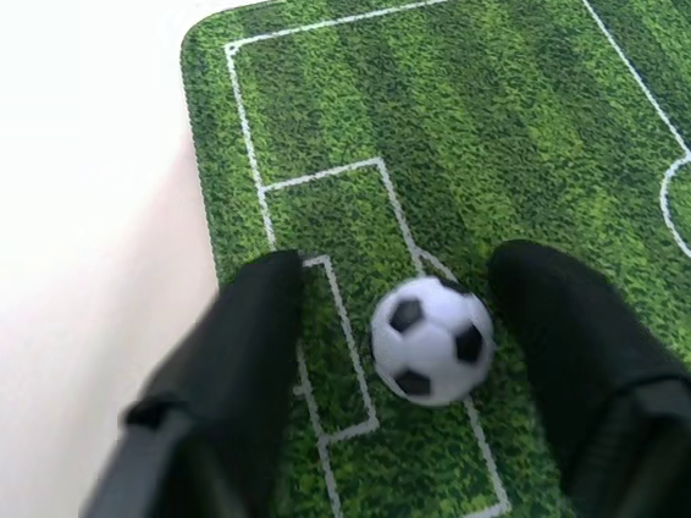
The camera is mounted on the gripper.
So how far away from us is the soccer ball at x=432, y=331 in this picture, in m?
The depth is 0.088 meters.
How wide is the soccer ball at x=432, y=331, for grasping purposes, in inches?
Approximately 0.9 inches.
